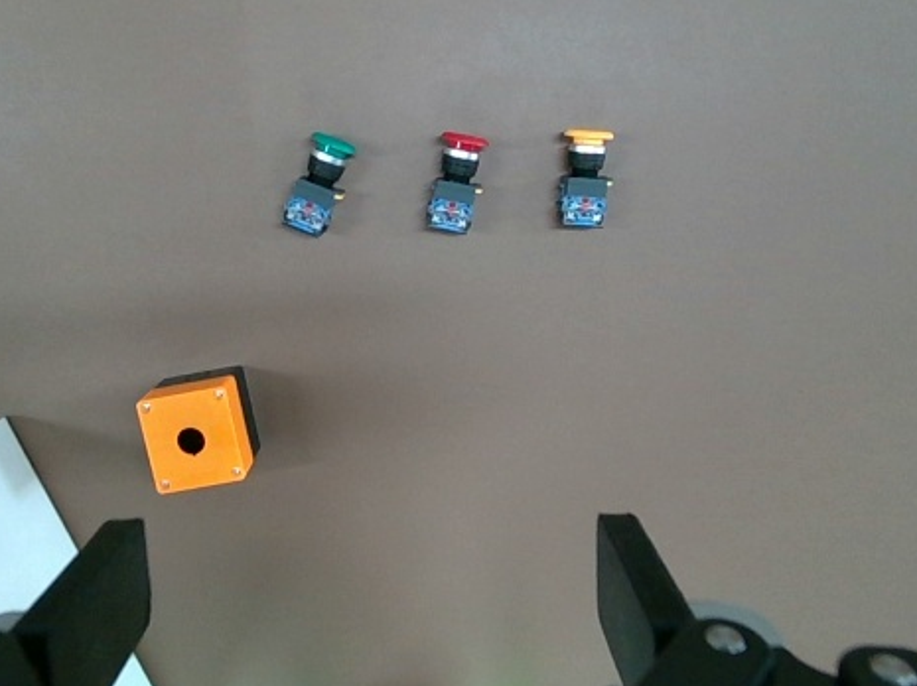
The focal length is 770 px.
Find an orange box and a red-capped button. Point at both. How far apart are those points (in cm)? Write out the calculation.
Orange box: pixel (196, 420), depth ≈ 59.8 cm
Red-capped button: pixel (460, 140), depth ≈ 61.0 cm
Difference in the image plane ≈ 30.4 cm
Depth difference = 61.0 − 59.8 = 1.2 cm
Total distance = √(difference in the image plane² + depth difference²) = √(30.4² + 1.2²) = 30.4 cm
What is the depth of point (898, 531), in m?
0.682
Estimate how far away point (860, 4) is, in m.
0.620
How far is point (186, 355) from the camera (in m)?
0.654
